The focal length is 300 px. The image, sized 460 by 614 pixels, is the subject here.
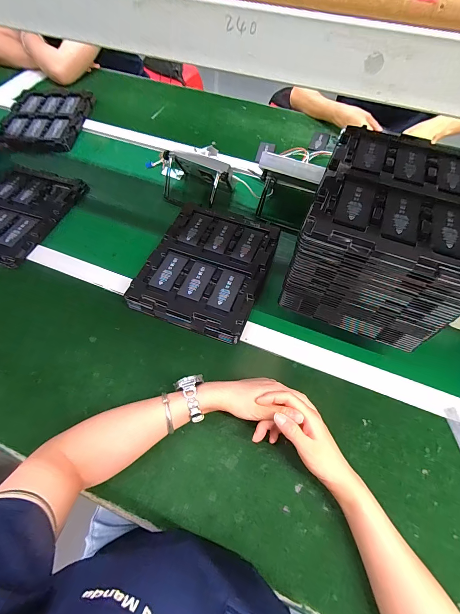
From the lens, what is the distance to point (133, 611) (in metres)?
0.20

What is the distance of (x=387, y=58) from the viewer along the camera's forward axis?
186 mm

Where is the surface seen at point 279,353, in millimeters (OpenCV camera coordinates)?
(88, 84, 527)

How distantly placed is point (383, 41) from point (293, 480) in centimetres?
47.1

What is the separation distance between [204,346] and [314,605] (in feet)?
1.18

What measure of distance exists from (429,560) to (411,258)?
379mm

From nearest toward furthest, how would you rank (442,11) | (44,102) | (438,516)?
(442,11)
(438,516)
(44,102)

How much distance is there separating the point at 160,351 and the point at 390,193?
0.43 meters

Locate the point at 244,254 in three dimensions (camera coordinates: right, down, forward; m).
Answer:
(0.029, -0.105, 0.592)

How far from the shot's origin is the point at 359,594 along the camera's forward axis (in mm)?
353

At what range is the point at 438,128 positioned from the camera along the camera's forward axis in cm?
70.8

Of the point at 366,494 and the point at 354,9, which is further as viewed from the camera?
the point at 366,494

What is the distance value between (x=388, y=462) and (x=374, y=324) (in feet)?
0.66

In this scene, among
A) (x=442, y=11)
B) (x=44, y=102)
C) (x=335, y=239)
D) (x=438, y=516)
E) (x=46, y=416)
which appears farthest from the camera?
(x=44, y=102)

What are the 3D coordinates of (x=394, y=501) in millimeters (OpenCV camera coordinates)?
(226, 267, 407)

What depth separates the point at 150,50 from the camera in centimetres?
23.7

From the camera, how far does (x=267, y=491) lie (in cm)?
41.1

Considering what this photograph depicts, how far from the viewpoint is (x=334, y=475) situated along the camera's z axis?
371mm

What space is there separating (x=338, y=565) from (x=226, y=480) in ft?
0.55

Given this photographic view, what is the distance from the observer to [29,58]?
1.03 m

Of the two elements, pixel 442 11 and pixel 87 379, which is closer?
pixel 442 11

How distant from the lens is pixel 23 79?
96.9cm

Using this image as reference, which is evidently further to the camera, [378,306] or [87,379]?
[87,379]
